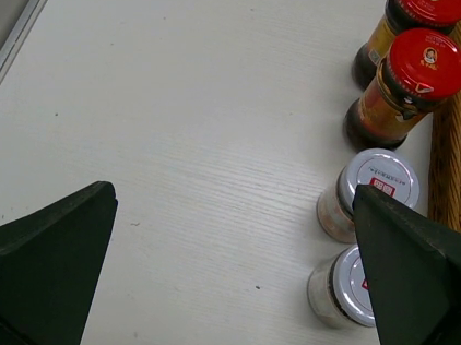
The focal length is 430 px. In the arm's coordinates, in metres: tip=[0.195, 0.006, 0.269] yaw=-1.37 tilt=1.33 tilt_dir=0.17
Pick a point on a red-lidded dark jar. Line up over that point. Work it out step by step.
Red-lidded dark jar: pixel (424, 70)
Where the gripper would land: (203, 286)
Offset right in the picture ≈ 0.161 m
Offset up in the picture ≈ 0.150 m
Picture right, in the arm's axes = (cos(yaw), sin(yaw)) = (cos(-1.37), sin(-1.37)) = (0.199, -0.980)
Picture up, in the arm's axes = (-sin(yaw), cos(yaw)) = (0.980, 0.199)
Move = offset right × picture right + offset up × picture up = 0.161 × (0.199, -0.980) + 0.150 × (0.980, 0.199) = (0.179, -0.128) m
New position = tip + move = (0.195, 0.006) + (0.179, -0.128) = (0.374, -0.122) m
Distance to move = √(0.179² + (-0.128)²) = 0.220 m
Lined up to begin with (within 0.02 m)? 0.220 ≥ 0.02, so no
